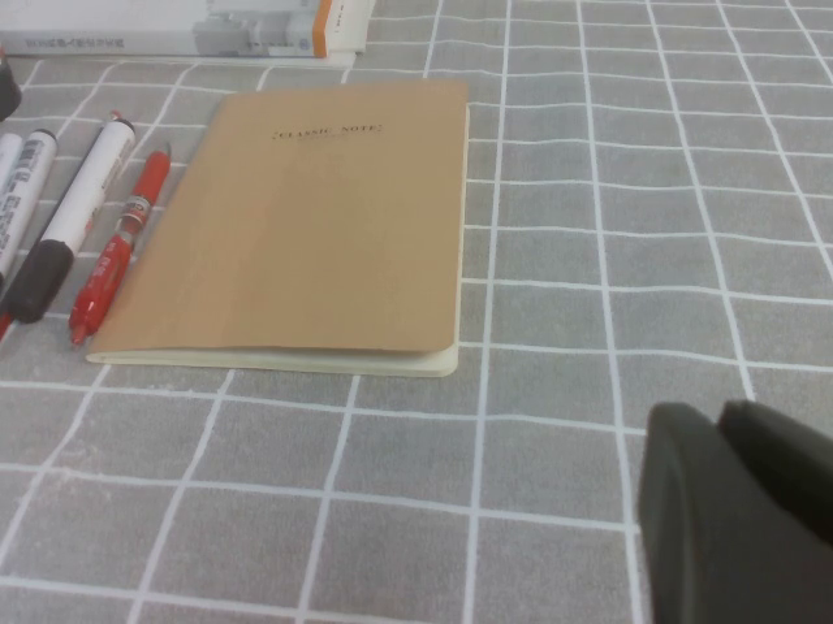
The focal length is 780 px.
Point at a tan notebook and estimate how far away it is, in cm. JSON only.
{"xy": [301, 221], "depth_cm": 34.4}
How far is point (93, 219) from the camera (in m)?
0.361
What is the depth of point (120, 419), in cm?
28.0
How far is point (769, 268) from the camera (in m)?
0.327
